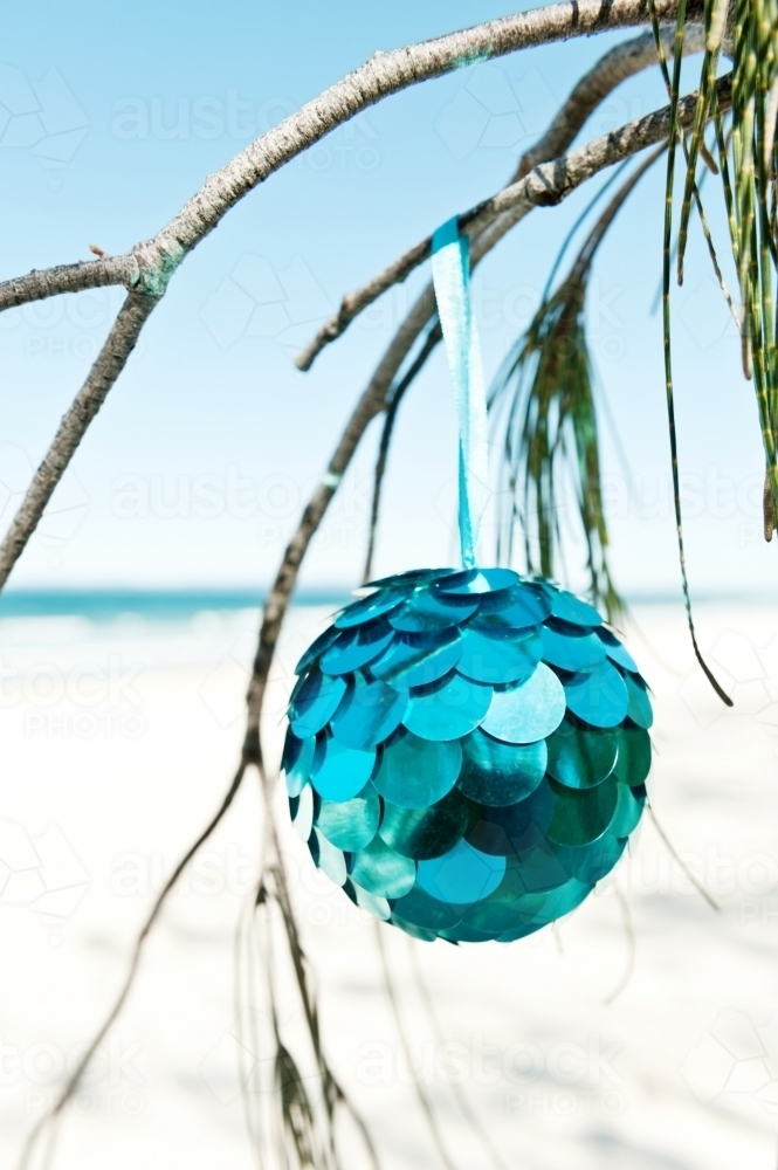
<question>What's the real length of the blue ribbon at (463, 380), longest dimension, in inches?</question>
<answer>3.8 in</answer>
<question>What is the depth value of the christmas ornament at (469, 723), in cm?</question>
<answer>36.2 cm</answer>
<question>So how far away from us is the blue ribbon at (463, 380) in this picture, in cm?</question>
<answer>39.6 cm</answer>
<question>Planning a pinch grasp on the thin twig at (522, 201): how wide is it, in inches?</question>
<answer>0.3 in</answer>
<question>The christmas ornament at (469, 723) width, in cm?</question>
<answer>9.6 cm</answer>
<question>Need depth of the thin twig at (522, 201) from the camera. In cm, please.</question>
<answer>40.0 cm</answer>
